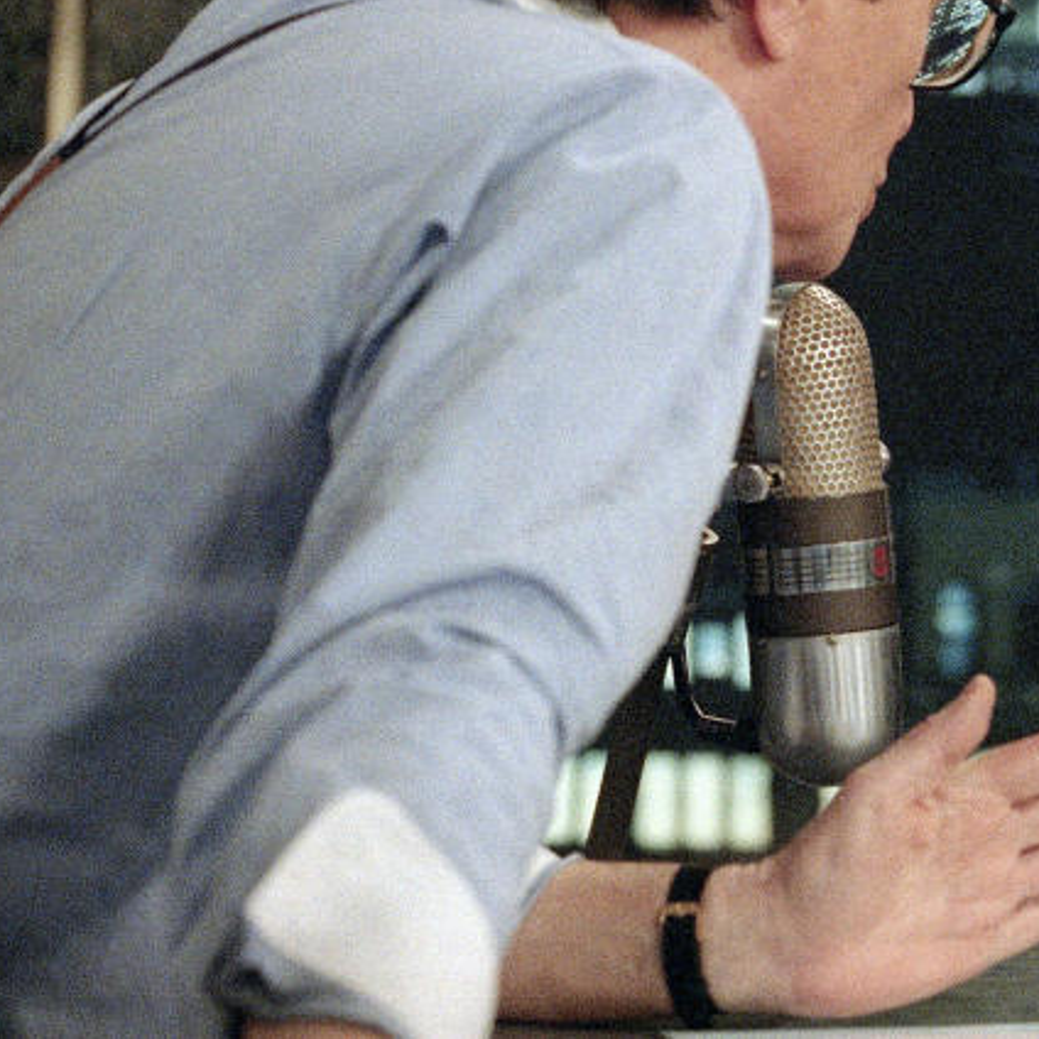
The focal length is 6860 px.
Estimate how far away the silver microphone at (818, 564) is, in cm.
253.6
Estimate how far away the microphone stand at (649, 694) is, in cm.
258.8
